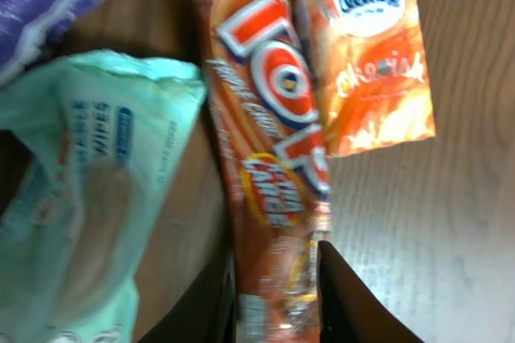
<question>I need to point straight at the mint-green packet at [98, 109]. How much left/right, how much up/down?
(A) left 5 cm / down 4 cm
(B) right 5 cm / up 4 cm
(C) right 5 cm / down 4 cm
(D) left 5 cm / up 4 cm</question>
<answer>(D) left 5 cm / up 4 cm</answer>
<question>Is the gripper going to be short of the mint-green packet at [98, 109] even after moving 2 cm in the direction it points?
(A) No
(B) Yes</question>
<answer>(B) Yes</answer>
